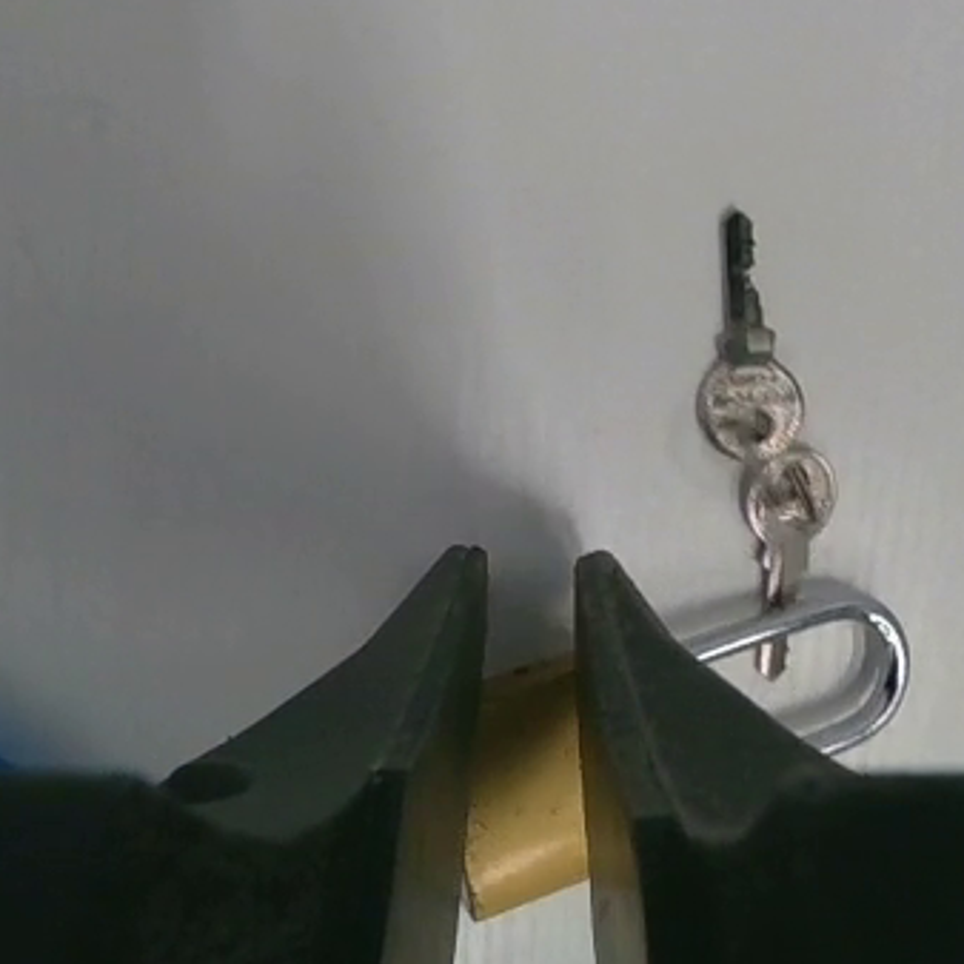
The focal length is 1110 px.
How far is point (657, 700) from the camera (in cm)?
9.2
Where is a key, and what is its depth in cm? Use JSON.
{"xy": [751, 400], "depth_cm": 15.6}
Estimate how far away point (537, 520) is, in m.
0.151
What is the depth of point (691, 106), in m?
0.150
